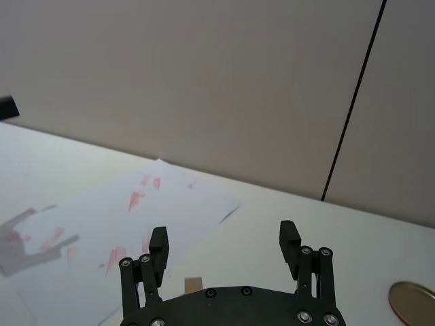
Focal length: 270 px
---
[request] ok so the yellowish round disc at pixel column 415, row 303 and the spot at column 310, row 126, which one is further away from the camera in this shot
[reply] the spot at column 310, row 126
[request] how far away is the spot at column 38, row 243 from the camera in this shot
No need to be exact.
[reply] 14 inches
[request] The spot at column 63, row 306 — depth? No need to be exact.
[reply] 11 inches
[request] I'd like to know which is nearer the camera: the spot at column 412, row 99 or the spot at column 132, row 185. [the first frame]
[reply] the spot at column 412, row 99
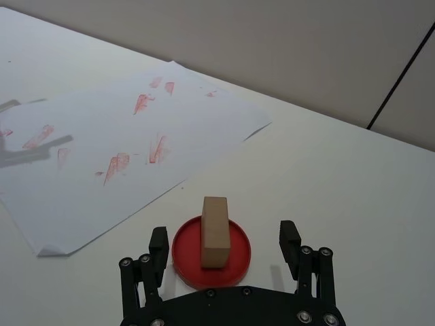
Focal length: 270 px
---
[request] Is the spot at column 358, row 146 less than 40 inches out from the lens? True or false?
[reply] true
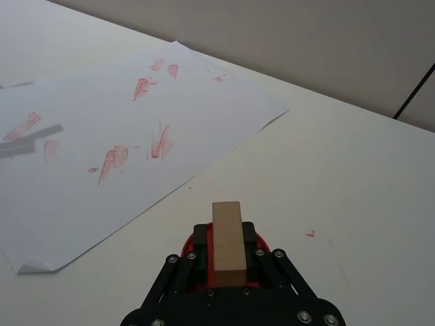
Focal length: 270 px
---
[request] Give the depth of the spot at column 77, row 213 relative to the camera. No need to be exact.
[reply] 8 inches
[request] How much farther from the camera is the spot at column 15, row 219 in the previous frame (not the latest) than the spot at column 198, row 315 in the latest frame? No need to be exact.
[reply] 5 inches
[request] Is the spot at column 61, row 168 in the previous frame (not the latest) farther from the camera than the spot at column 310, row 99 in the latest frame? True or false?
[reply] false
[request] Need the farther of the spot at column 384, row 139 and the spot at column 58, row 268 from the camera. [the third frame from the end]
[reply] the spot at column 384, row 139
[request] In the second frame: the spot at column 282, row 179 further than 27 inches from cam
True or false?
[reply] false
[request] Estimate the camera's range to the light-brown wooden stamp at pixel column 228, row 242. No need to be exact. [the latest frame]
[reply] 6 inches
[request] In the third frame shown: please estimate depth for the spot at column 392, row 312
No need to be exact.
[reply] 7 inches
